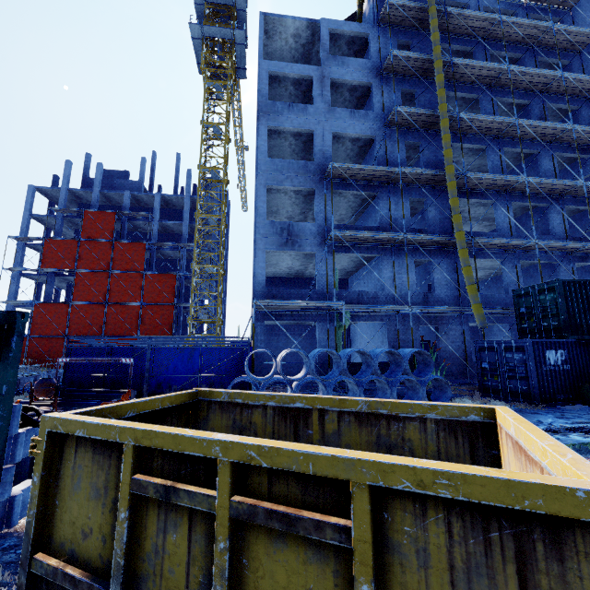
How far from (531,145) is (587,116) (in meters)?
5.83

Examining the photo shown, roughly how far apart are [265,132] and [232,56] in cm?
2064

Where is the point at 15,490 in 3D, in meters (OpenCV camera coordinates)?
(-3.71, 2.60, 3.91)

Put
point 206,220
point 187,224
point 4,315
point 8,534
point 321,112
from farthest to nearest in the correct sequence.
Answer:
point 206,220 > point 187,224 > point 321,112 > point 8,534 > point 4,315

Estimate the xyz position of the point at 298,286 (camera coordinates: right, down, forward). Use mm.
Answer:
(271, -736, 24781)

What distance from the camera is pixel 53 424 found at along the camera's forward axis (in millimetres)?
2359

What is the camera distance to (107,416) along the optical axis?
2.83 m

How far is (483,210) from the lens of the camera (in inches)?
853

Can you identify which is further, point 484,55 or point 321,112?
point 484,55

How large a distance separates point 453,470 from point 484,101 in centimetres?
2713

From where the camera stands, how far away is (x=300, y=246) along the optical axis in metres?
17.0

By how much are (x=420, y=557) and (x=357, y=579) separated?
1.03 ft

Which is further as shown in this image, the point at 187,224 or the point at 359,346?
the point at 187,224

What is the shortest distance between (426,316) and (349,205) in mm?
9228

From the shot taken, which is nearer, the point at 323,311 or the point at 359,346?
the point at 323,311

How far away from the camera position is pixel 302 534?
151 centimetres

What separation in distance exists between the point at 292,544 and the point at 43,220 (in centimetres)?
5280

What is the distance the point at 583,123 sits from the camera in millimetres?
21562

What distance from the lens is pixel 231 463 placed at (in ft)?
5.68

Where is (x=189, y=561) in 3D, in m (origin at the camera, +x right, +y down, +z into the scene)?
(-0.64, 1.61, 1.78)

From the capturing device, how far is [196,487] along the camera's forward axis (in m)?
1.84

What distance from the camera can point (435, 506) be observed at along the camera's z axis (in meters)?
1.35

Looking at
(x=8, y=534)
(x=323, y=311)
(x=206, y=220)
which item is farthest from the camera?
(x=206, y=220)
